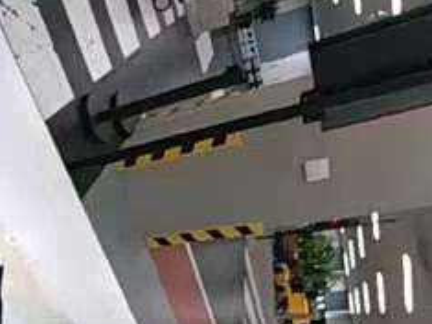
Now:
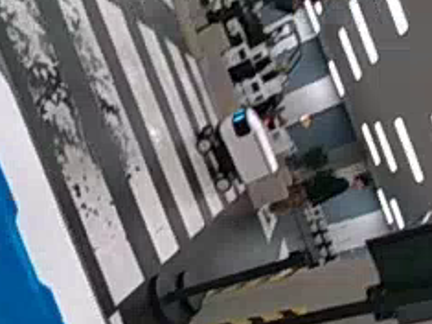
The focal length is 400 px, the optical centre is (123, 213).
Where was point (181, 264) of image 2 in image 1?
[114, 84]
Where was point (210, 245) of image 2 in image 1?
[145, 68]
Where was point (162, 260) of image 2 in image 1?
[94, 78]
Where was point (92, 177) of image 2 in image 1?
out of view
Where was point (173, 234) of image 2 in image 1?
[106, 52]
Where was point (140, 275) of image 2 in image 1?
[70, 92]
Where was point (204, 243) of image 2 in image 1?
[139, 66]
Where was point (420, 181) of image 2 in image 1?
[359, 11]
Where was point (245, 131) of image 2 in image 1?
out of view
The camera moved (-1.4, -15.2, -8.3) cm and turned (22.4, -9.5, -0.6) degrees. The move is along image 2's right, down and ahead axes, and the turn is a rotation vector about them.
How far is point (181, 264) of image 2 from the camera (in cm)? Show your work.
Same point in image 1: (114, 84)
Lens distortion: small
Without the rotation = (114, 84) rotated by (-22.4, 9.5, 0.6) degrees = (181, 245)
Disparity in y = 245 - 264 = -19 px
Pixels from centre = 245 - 213 = 32 px
Depth = (focal length * move down - pixels from centre * move ahead) / disparity = (400 * (-15.2) - 32 * (-8.3)) / (-19) = (-6080 - (-265.6)) / (-19) = -5814.4 / (-19) = 306.0 cm
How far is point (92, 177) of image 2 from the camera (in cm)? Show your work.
Same point in image 1: out of view, so can't triangulate
Depth by eye ~ 230.9 cm
